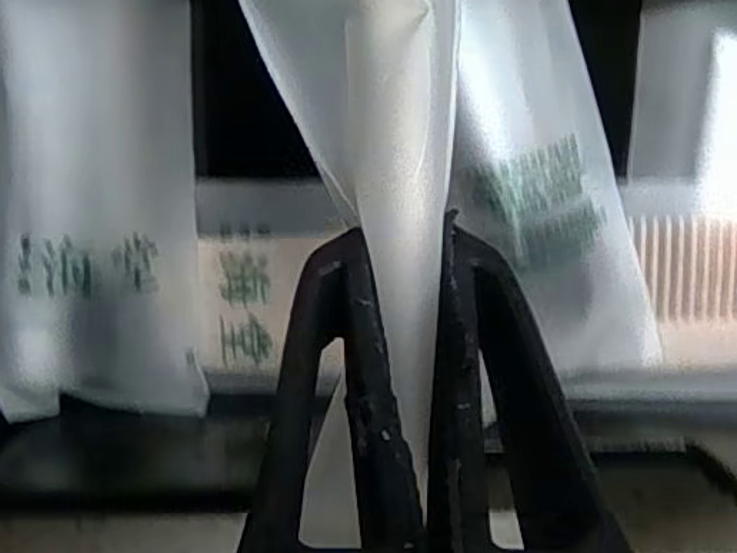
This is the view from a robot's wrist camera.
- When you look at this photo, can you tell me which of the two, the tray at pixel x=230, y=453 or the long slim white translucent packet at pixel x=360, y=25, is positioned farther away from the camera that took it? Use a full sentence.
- Checking the tray at pixel x=230, y=453 against the long slim white translucent packet at pixel x=360, y=25, the farther from the camera turns out to be the tray.
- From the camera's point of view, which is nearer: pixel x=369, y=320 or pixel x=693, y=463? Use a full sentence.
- From the camera's viewpoint, the closer of pixel x=369, y=320 and pixel x=693, y=463 is pixel x=369, y=320.
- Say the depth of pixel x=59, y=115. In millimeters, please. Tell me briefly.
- Pixel x=59, y=115 has a depth from the camera of 144 mm.
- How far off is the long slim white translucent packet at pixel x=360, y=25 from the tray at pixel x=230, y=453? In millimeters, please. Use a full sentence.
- The straight-line distance between the tray at pixel x=230, y=453 and the long slim white translucent packet at pixel x=360, y=25 is 70 mm.
